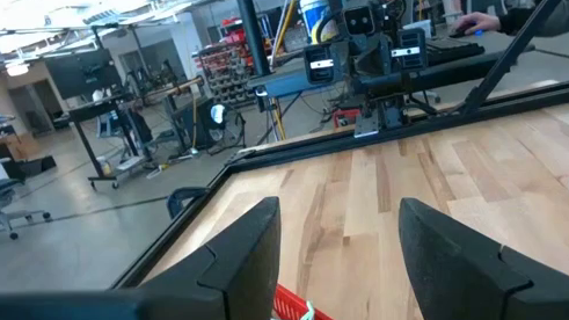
(1) What's the z-distance of the surface at x=341, y=147 from the camera in m?
Solution: About 0.77m
(2) From where this photo was taken, how far away is the surface at x=399, y=118 in m?
Solution: About 0.77m
(3) What's the depth of the surface at x=106, y=158 in this frame in m?
Solution: About 3.96m
(4) Depth of the surface at x=165, y=187 from the viewer in m?
Solution: About 2.96m
(5) Work out how far the surface at x=173, y=53 is from the surface at x=341, y=147. Measure in m.
Solution: About 4.05m
